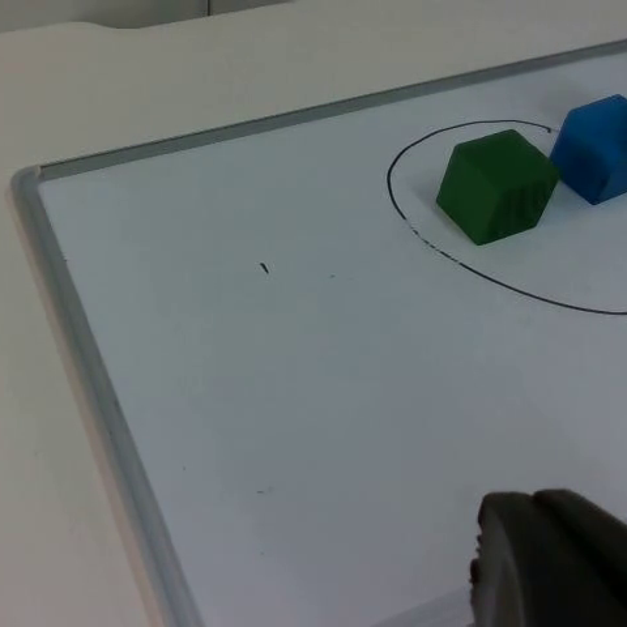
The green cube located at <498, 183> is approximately 8 cm in width.
